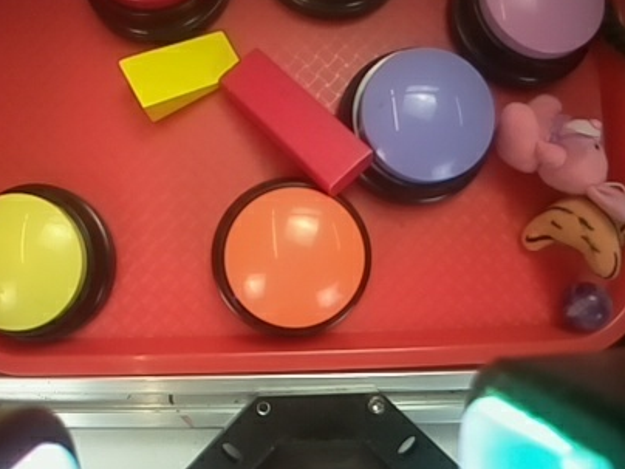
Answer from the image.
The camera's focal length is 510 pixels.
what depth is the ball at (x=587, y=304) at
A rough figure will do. About 11 inches
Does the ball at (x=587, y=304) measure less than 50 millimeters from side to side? Yes
